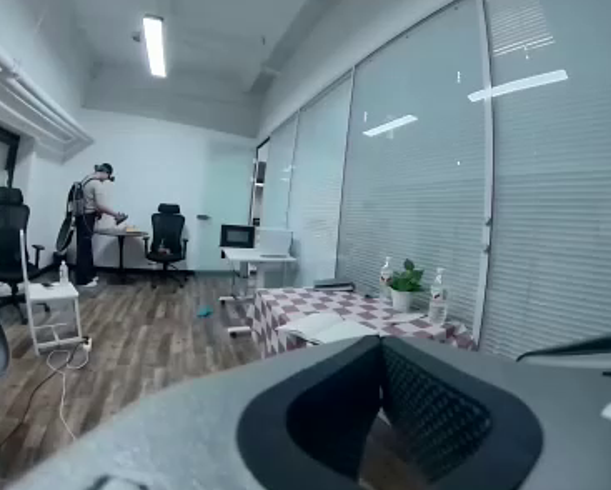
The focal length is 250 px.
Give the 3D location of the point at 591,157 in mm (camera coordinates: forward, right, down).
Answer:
(421, 860, -255)

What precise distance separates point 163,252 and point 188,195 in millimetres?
991

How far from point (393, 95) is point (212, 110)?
3.846m

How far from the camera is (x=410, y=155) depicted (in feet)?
3.838

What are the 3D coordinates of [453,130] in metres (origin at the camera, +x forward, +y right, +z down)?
(0.917, 0.643, -0.514)

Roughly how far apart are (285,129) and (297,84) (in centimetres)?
58.6

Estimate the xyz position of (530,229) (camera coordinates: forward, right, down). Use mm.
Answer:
(636, 755, -36)

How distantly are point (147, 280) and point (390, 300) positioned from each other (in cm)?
387.1

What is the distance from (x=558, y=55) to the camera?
44.7 cm

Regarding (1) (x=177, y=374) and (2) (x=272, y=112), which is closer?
(1) (x=177, y=374)

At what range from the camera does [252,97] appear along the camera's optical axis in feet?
14.221

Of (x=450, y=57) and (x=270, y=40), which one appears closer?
(x=450, y=57)

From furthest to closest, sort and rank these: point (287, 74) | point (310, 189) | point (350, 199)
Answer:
point (287, 74)
point (310, 189)
point (350, 199)

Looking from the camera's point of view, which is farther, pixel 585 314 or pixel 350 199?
pixel 350 199

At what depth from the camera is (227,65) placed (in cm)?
353.2

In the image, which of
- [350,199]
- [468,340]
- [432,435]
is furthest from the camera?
[350,199]

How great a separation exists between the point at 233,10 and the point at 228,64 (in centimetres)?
125.4

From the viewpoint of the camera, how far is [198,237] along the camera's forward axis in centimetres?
432.0

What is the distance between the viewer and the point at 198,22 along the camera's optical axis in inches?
98.58

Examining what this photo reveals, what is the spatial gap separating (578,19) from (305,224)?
228.2 centimetres

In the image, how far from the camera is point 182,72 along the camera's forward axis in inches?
147.70

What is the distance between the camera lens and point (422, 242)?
43.49 inches

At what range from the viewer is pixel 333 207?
185.9cm
